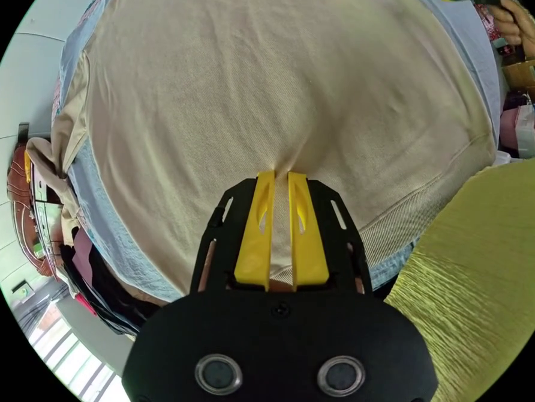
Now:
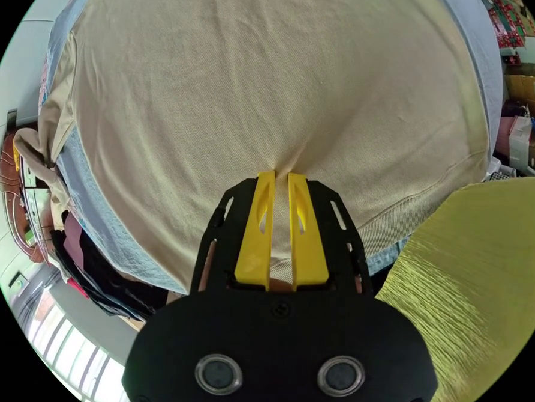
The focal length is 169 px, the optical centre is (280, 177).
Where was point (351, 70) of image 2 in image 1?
[338, 68]
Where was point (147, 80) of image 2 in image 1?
[154, 92]
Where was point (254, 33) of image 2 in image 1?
[247, 45]
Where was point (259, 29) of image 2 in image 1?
[251, 40]
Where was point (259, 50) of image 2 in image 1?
[252, 59]
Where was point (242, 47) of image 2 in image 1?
[237, 57]
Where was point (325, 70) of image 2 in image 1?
[314, 71]
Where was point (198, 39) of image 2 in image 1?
[198, 54]
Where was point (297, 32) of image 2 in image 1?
[286, 40]
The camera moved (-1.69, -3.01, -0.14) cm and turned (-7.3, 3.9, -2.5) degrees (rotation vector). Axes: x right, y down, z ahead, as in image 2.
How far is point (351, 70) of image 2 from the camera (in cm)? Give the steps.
Same point in image 1: (338, 68)
Lens distortion: too large to triangulate
Estimated depth ~ 17.4 cm
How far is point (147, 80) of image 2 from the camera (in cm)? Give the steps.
Same point in image 1: (154, 92)
Lens distortion: too large to triangulate
Estimated depth ~ 18.1 cm
